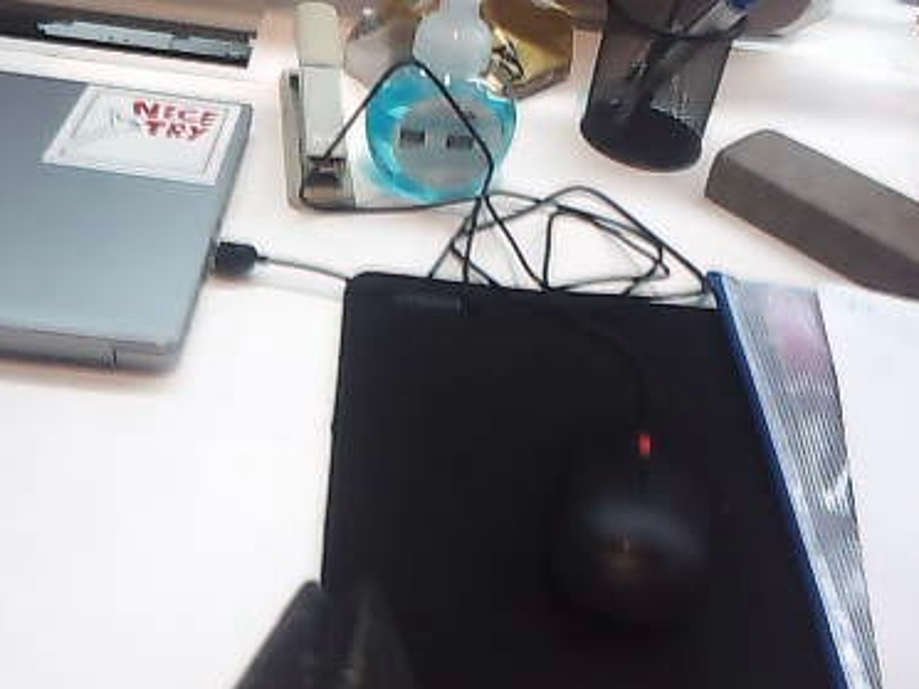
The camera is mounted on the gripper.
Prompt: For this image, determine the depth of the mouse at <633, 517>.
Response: About 43.7 cm

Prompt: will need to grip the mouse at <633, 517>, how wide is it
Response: About 6.3 cm

